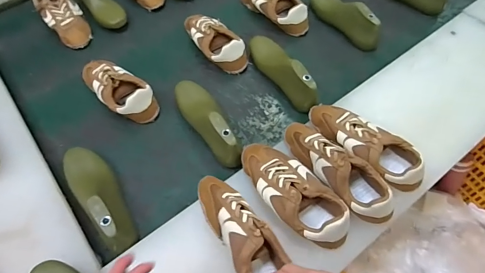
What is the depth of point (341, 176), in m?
0.56
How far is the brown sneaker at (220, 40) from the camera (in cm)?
84.4
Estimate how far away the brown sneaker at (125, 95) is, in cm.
77.2
